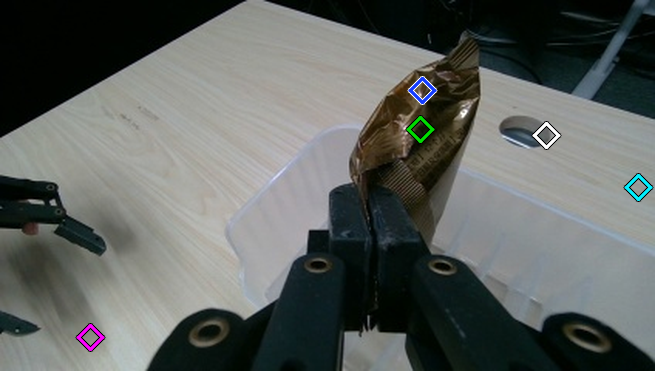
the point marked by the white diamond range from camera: 354 mm.
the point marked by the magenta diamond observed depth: 280 mm.
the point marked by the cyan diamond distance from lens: 295 mm.
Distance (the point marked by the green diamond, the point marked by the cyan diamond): 314 mm.
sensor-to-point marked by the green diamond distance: 102 mm.
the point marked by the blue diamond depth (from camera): 98 mm.
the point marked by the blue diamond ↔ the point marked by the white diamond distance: 329 mm.
